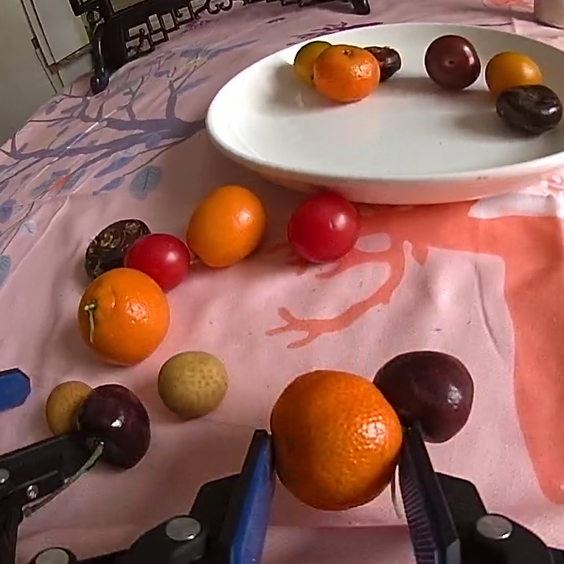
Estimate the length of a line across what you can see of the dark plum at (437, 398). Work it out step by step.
Real size ≈ 2.8 cm
Endpoints: (404, 353), (460, 430)
Size in the image = √((460 - 404)² + (430 - 353)²) = 95 px
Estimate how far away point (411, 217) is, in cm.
21.2
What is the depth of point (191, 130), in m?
0.317
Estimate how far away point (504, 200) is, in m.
0.210
